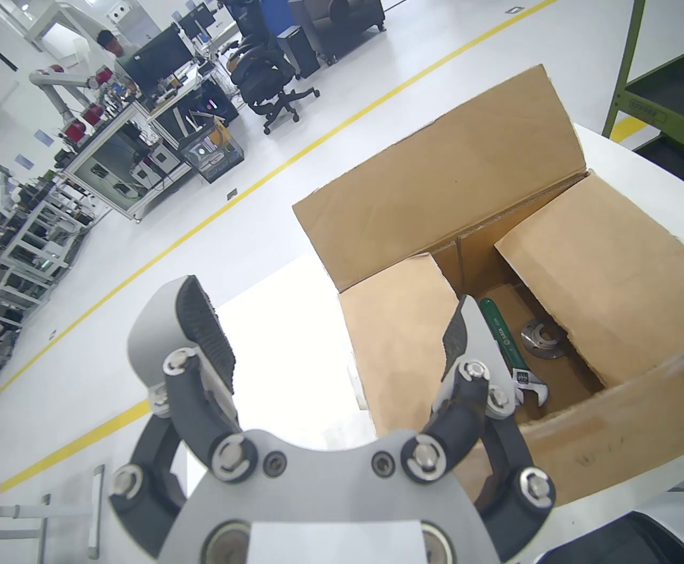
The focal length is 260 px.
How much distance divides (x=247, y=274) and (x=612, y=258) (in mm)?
1683

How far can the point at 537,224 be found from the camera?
276mm

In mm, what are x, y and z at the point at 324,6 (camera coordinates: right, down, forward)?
(-96, -2984, 2526)

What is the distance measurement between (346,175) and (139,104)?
3.264m

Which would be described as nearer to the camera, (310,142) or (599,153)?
(599,153)

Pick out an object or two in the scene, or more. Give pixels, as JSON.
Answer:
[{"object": "metal ring", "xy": [544, 336]}, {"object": "green-handled wrench", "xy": [504, 342]}]

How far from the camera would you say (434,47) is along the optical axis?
83.87 inches

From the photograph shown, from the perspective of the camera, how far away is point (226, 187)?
2497 millimetres

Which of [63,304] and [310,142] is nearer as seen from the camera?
[310,142]

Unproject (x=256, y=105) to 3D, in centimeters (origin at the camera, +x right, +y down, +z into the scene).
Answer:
(-78.6, -184.3, 255.0)

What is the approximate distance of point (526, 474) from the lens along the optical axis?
2.56 inches

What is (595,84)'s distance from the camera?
1.226 meters

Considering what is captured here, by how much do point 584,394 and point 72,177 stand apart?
4085 millimetres

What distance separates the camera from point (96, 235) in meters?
3.770

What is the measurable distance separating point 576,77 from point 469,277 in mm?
1948

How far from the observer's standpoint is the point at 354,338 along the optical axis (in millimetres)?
286

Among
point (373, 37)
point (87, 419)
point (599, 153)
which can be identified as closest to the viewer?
point (599, 153)

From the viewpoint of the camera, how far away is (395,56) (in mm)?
2351
